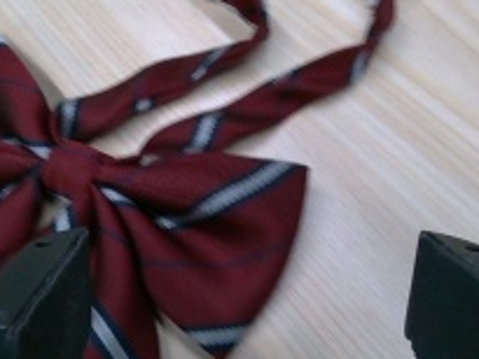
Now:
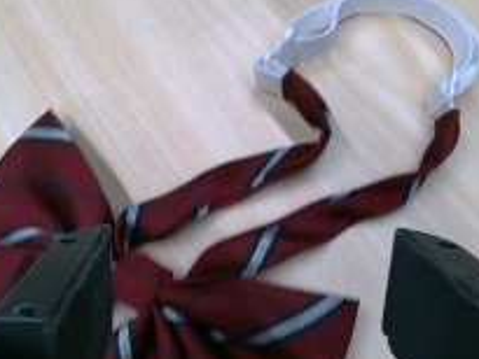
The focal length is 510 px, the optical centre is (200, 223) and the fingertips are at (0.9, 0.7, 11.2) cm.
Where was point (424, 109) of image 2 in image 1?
[362, 2]
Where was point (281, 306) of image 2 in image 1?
[226, 174]
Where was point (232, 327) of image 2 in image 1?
[177, 200]
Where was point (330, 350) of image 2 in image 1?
[282, 216]
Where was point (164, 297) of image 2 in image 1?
[103, 176]
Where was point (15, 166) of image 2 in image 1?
out of view
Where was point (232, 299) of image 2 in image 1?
[174, 172]
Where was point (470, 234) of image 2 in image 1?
[422, 111]
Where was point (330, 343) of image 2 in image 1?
[281, 209]
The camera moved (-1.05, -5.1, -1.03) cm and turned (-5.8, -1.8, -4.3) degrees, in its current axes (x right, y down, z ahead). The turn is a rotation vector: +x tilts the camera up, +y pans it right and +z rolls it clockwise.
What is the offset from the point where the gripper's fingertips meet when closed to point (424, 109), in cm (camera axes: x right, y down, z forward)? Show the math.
In image 1: (362, 2)
Lens distortion: small
Corrected for the turn = (362, 2) rotated by (5.8, 1.8, 4.3) degrees = (408, -51)
Disparity in y = -51 − 109 = -160 px
Pixels from centre = -51 − 223 = -274 px
Depth = (focal length × move down − pixels from centre × move ahead) ÷ disparity = (510 × (-5.1) − (-274) × (-1.03)) ÷ (-160) = (-2601 − 282.22) ÷ (-160) = -2883.22 ÷ (-160) = 18.0 cm
Right of the camera = (x − centre x) × depth ÷ focal length = (424 − 200) × 18.0 ÷ 510 = 7.9 cm
Down from the camera = (y − centre y) × depth ÷ focal length = (109 − 223) × 18.0 ÷ 510 = -4.0 cm
Offset = (right, down, depth) − fingertips = (7.9, -4.0, 18.0) − (0.9, 0.7, 11.2) = (7.0, -4.7, 6.8) cm
Between the fingers? no
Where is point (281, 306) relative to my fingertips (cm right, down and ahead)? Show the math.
In image 1: (226, 174)
Lens distortion: small
Corrected for the turn = (226, 174) rotated by (5.8, 1.8, 4.3) degrees = (248, 124)
Disparity in y = 124 − 306 = -182 px
Pixels from centre = 124 − 223 = -99 px
Depth = (focal length × move down − pixels from centre × move ahead) ÷ disparity = (510 × (-5.1) − (-99) × (-1.03)) ÷ (-182) = (-2601 − 101.97) ÷ (-182) = -2702.97 ÷ (-182) = 14.9 cm
Right of the camera = (x − centre x) × depth ÷ focal length = (281 − 200) × 14.9 ÷ 510 = 2.4 cm
Down from the camera = (y − centre y) × depth ÷ focal length = (306 − 223) × 14.9 ÷ 510 = 2.4 cm
Offset = (right, down, depth) − fingertips = (2.4, 2.4, 14.9) − (0.9, 0.7, 11.2) = (1.5, 1.7, 3.7) cm
Between the fingers? no
